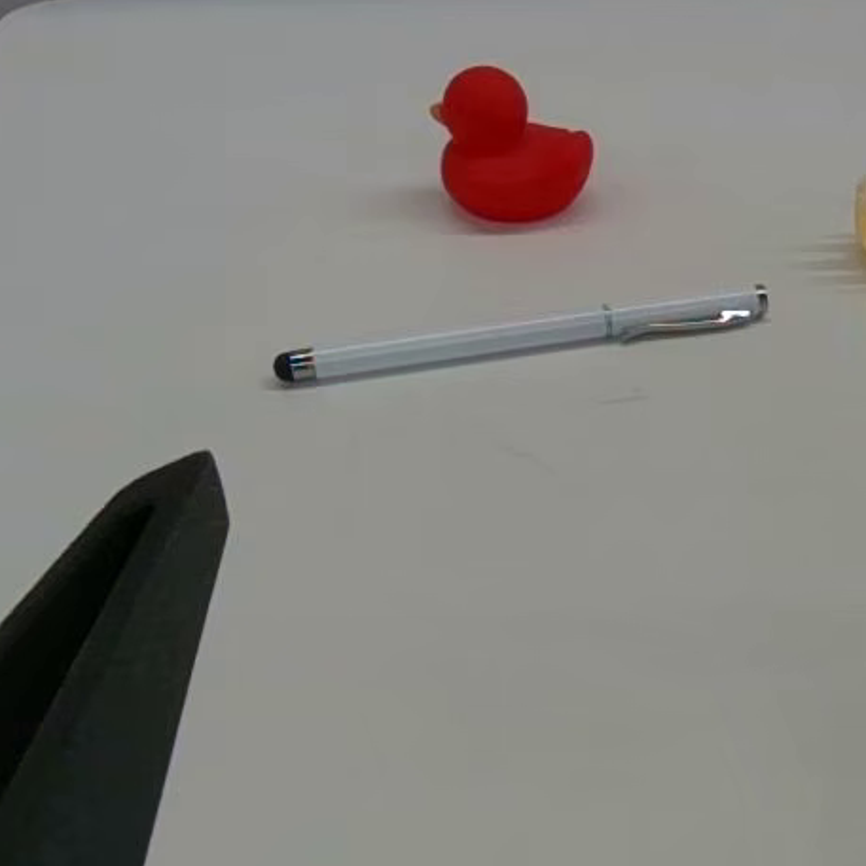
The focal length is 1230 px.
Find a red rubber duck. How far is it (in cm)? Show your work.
Location: (508, 165)
Edges: (438, 103), (567, 204)
Size in pixels = √((567 - 438)² + (204 - 103)²) = 164 px
Actual size ≈ 5.2 cm
Depth = focal length · actual size / size in pixels = 1230 · 5.2 / 164 = 39.0 cm
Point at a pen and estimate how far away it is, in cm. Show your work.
Location: (711, 311)
Edges: (273, 371), (767, 303)
Size in pixels = √((767 - 273)² + (371 - 303)²) = 499 px
Actual size ≈ 14.1 cm
Depth = focal length · actual size / size in pixels = 1230 · 14.1 / 499 = 34.8 cm
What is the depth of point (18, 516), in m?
0.295
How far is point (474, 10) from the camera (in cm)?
55.9
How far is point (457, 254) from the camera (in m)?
0.387
